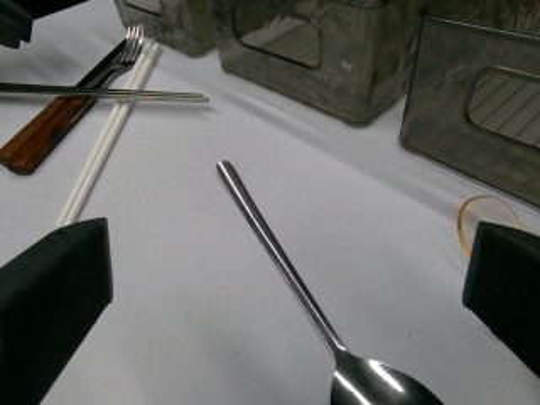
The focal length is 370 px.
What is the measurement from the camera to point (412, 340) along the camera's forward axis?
0.148m

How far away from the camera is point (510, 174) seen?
7.29 inches

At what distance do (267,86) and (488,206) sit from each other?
172 mm

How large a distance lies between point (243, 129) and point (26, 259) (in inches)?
7.84

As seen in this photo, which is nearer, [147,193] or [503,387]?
[503,387]

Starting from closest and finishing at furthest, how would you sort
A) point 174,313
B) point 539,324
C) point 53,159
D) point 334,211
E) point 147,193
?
point 539,324
point 174,313
point 334,211
point 147,193
point 53,159

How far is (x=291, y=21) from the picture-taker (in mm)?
230

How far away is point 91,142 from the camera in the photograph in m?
0.265

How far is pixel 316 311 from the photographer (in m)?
0.159

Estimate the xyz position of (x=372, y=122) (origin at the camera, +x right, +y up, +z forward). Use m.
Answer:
(0.067, 0.053, 0.244)

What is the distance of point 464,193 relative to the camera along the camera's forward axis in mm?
196

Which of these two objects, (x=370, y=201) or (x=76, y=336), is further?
(x=370, y=201)

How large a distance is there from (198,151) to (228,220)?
6.7cm

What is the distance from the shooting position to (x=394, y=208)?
19.4 centimetres

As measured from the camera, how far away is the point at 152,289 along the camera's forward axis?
0.572 feet

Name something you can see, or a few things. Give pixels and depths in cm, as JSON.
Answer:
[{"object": "spoon", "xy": [275, 248], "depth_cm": 18.3}, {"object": "white worktop", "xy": [171, 279], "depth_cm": 17.7}]

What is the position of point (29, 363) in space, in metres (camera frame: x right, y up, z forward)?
(-0.042, -0.028, 0.062)

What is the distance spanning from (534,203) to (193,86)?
247 millimetres
